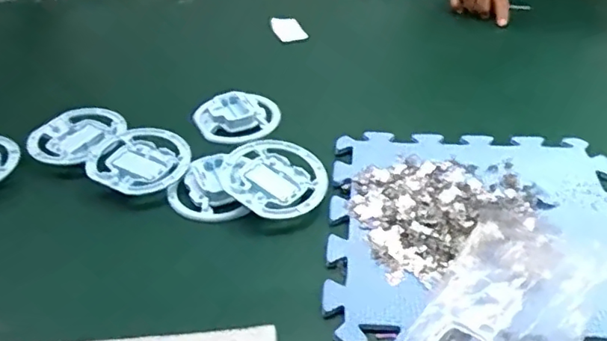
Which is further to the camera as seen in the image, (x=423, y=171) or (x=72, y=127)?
(x=72, y=127)

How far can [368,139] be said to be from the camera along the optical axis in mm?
698

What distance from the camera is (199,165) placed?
0.667 m

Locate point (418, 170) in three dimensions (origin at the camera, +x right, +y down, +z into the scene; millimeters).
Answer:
(123, 0, 628)

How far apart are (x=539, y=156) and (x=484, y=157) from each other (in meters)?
0.063

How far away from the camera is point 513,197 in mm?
589

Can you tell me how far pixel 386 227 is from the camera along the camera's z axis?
0.560 metres

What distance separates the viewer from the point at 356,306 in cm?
49.7

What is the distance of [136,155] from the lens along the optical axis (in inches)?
27.24

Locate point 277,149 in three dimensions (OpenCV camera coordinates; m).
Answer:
(-0.029, -0.023, 0.654)

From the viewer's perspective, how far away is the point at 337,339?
467 millimetres

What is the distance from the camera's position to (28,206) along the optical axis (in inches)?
26.70

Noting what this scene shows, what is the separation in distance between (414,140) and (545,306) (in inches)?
11.67

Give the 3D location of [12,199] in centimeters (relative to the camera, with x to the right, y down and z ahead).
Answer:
(-33.8, 3.3, 68.2)

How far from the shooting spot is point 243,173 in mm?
627

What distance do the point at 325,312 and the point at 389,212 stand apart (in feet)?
0.433

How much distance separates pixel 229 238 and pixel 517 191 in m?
0.300

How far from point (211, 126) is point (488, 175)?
13.60 inches

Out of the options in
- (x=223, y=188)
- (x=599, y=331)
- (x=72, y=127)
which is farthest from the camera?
(x=72, y=127)

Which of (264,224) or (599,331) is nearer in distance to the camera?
(599,331)

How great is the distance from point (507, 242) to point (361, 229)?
0.135 meters

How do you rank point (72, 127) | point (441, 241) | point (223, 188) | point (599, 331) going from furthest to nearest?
point (72, 127), point (223, 188), point (441, 241), point (599, 331)

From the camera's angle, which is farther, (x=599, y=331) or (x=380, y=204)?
(x=380, y=204)
